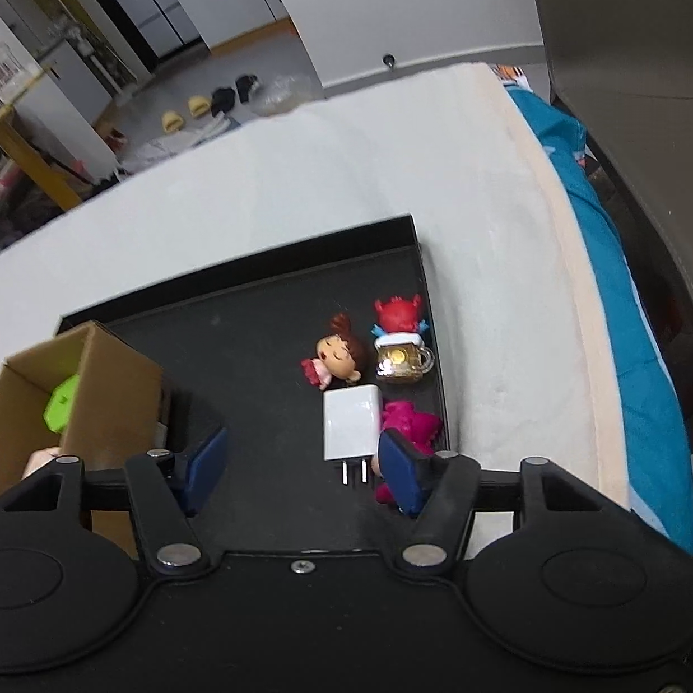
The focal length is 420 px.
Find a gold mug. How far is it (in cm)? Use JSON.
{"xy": [404, 357], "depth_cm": 25.7}
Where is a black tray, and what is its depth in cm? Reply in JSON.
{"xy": [229, 332], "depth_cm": 35.2}
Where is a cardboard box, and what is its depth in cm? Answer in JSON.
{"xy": [121, 403], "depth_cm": 26.7}
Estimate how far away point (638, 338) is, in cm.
20.9
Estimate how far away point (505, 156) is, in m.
0.322
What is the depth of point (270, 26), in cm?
192.3
